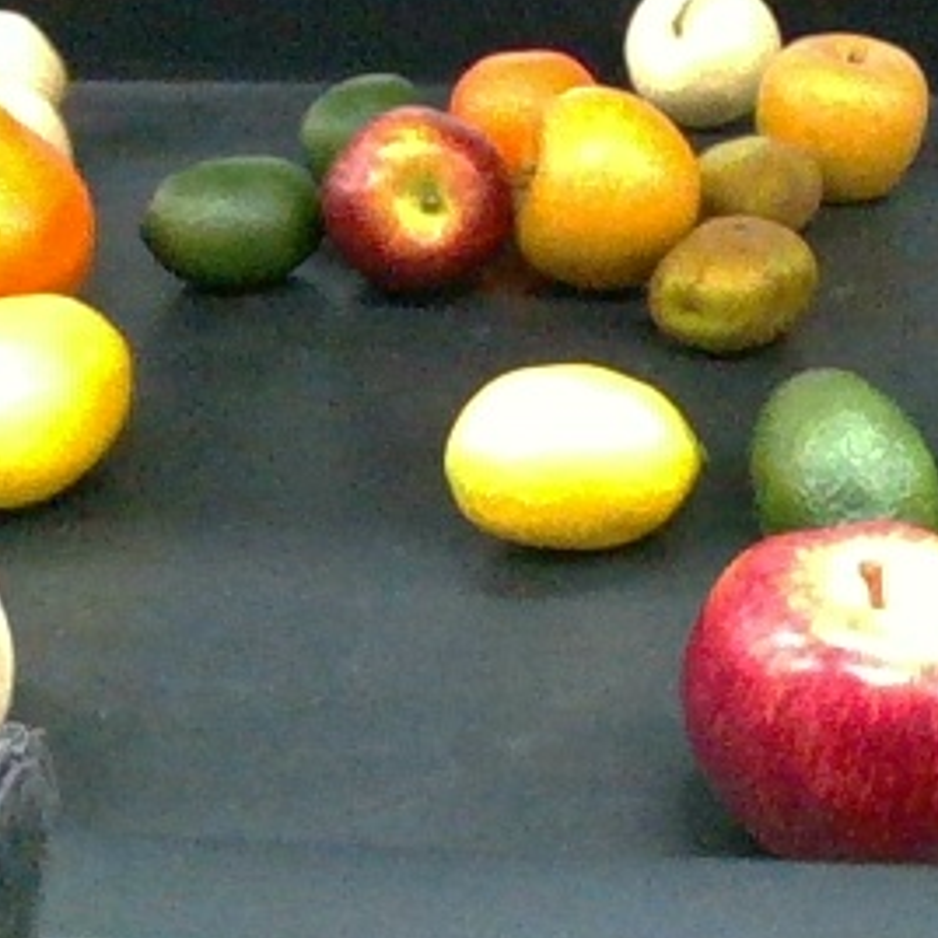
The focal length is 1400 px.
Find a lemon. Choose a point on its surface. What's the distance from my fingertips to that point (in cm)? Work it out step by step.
Where the fingertips would meet: at (607, 782), depth: about 10.0 cm
Lemon: at (572, 453), depth: about 43.8 cm
Forward = object depth - fingertip depth = 43.8 - 10.0 = 33.8 cm
Right of the fingertips: about 1.5 cm
Down from the fingertips: about -2.8 cm
Total distance = sqrt(forward^2 + right^2 + down^2) = sqrt(33.8^2 + 1.5^2 + (-2.8)^2) = 33.9 cm
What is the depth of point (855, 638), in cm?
30.2
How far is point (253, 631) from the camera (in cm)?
42.1
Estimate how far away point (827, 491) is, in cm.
42.5
